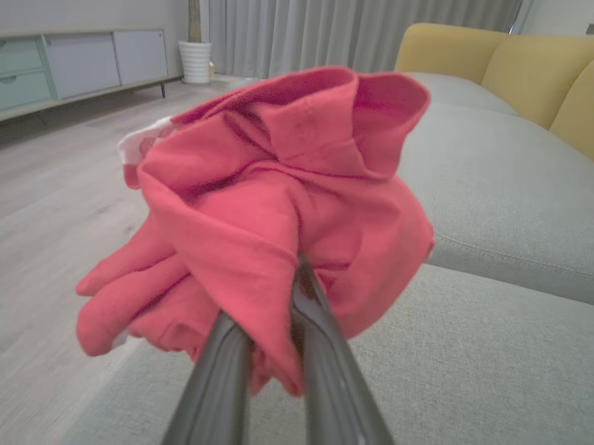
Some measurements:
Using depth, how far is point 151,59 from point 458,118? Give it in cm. About 215.2 cm.
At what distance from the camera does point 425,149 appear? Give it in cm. About 82.0 cm.
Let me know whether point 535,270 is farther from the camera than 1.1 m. No.
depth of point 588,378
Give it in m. About 0.249 m.
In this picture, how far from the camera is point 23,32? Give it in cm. About 132.0 cm.
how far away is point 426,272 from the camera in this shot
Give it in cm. About 36.1 cm.
